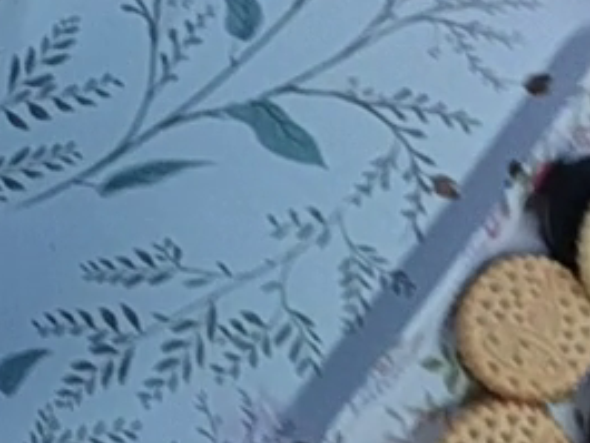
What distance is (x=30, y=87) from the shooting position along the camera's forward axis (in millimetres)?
273

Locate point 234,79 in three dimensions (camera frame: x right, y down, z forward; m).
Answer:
(-0.022, -0.052, 0.274)

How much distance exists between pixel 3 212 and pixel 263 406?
11.6 centimetres

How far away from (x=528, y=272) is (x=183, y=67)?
0.468 feet

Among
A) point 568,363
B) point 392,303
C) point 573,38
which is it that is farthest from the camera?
point 573,38

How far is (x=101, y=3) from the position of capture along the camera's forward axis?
0.927 ft

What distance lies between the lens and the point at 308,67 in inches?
10.84

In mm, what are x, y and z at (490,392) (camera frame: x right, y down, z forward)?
(65, 56, 240)

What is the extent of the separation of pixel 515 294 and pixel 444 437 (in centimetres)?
5.1

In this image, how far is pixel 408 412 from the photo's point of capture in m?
0.24

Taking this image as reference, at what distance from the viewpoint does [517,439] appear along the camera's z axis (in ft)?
0.74

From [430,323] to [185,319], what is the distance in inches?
3.17

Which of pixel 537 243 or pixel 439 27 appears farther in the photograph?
pixel 439 27

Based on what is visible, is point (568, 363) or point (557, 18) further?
point (557, 18)

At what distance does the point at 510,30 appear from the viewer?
0.920 ft

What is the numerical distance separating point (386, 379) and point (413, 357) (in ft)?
0.04

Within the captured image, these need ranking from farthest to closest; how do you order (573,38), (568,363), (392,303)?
(573,38) > (392,303) > (568,363)

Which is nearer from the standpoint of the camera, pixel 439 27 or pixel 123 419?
pixel 123 419

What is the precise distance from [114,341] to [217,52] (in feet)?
0.37

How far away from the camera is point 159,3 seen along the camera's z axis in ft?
0.93

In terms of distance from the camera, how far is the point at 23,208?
26.0cm

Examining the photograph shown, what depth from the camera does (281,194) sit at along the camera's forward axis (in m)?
0.26

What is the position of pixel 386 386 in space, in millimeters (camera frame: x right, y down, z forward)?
(29, 52, 235)
